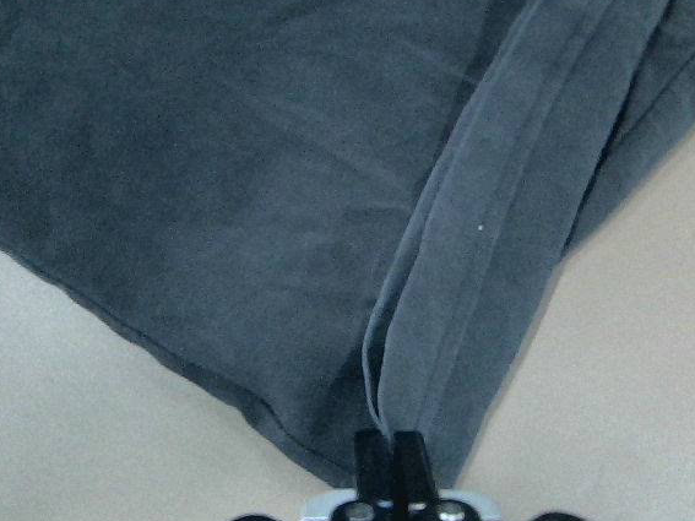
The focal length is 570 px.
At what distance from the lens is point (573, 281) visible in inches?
8.21

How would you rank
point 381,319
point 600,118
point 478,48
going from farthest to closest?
point 478,48 → point 600,118 → point 381,319

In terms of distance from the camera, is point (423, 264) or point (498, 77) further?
point (498, 77)

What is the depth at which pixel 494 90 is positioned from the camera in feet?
0.711

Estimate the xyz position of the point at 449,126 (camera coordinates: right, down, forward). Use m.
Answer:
(0.042, -0.055, 0.232)

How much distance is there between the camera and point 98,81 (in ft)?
0.834

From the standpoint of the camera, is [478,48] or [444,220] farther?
[478,48]

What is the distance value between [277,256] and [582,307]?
114mm

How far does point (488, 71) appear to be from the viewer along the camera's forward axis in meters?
0.224

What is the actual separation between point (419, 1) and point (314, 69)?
5.7 cm

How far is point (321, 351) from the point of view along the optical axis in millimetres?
198

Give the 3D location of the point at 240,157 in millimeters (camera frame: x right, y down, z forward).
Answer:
(-45, -43, 237)

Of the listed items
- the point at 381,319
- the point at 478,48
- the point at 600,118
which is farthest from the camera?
the point at 478,48

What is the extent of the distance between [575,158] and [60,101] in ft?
0.720

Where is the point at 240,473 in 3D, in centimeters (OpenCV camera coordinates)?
(-3.7, 7.3, 19.5)

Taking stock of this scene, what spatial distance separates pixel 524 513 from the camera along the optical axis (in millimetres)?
187

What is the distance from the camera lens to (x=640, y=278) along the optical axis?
0.687 feet

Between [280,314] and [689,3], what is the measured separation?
0.210m

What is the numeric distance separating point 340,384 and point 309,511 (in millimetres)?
79

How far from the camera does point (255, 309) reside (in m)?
0.207

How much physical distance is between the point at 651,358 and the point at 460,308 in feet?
0.242

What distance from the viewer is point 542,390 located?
0.198 meters

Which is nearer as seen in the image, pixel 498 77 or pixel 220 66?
pixel 498 77
